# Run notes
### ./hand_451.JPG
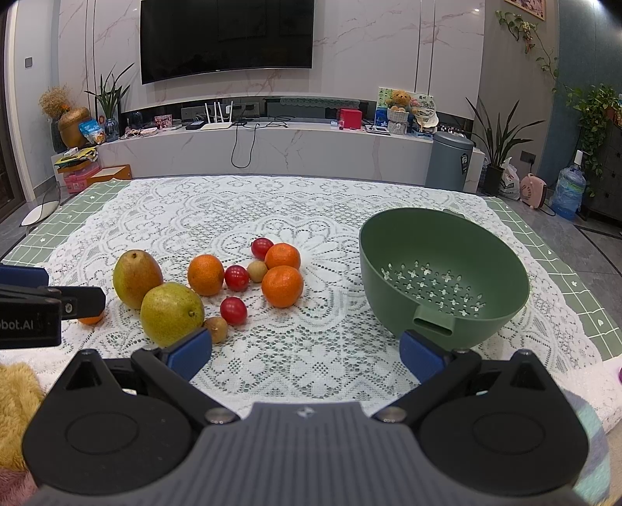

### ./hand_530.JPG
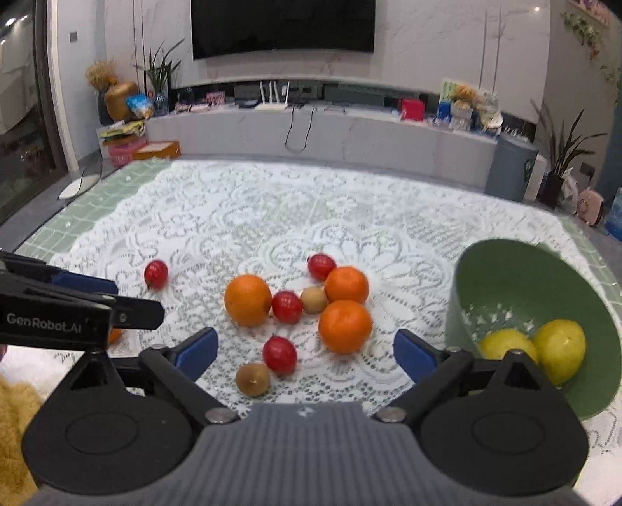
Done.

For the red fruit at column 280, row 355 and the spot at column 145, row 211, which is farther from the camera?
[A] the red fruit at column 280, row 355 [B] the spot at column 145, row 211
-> B
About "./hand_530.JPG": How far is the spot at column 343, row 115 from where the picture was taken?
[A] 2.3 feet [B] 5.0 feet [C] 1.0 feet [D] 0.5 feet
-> B
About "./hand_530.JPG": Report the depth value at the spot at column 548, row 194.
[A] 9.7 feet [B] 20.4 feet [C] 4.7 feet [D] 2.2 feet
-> C
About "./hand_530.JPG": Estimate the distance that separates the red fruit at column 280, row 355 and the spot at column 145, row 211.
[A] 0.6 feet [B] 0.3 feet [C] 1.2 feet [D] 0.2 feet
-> C
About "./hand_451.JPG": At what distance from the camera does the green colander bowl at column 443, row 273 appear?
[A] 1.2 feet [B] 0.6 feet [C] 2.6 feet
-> A
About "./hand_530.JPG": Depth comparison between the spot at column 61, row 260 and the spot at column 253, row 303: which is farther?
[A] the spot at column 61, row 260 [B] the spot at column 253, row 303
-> A
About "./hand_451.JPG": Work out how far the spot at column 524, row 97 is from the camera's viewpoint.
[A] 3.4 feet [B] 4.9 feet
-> B
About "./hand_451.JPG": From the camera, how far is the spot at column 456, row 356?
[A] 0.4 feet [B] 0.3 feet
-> B
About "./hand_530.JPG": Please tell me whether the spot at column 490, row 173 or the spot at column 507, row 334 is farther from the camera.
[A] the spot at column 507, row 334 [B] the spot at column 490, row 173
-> B
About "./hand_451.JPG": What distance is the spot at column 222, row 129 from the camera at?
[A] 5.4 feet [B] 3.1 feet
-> A
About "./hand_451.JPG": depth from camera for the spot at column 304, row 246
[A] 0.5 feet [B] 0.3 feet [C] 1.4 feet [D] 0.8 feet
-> C
